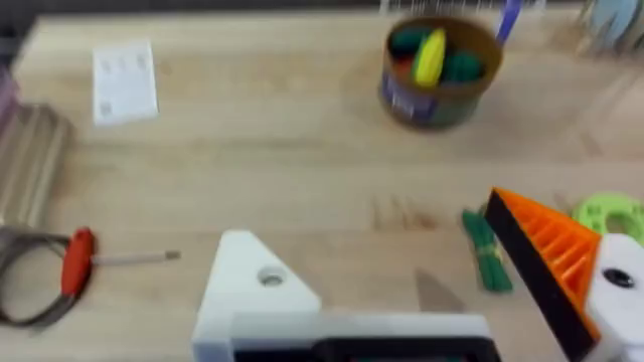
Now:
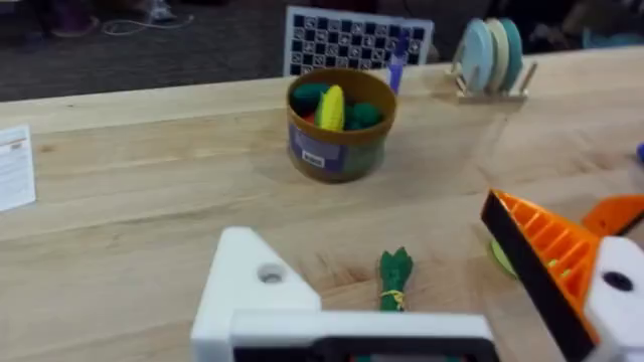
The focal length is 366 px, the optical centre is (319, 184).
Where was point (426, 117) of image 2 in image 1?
[535, 69]
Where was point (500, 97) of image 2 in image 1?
[634, 54]
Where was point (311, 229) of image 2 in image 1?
[389, 174]
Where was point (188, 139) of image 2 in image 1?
[285, 69]
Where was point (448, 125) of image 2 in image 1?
[559, 81]
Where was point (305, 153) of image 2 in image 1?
[395, 97]
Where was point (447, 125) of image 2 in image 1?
[557, 81]
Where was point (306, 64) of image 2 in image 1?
out of view
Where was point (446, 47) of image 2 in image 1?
out of view
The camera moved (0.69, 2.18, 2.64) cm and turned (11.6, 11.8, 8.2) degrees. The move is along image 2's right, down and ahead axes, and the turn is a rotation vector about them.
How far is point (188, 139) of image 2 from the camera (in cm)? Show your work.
In image 1: (285, 69)
Lens distortion: small
With the camera's turn undone = (285, 69) rotated by (-11.6, -11.8, -8.2) degrees = (198, 155)
Disparity in y = 155 - 139 = 16 px
Pixels from centre = 155 - 184 = -29 px
Depth = (focal length × move down - pixels from centre × move ahead) / disparity = (366 × 2.18 - (-29) × 2.64) / 16 = (797.88 - (-76.56)) / 16 = 874.44 / 16 = 54.7 cm
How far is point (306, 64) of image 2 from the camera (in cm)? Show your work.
In image 1: out of view, so can't triangulate
Estimated depth ≈ 171.1 cm
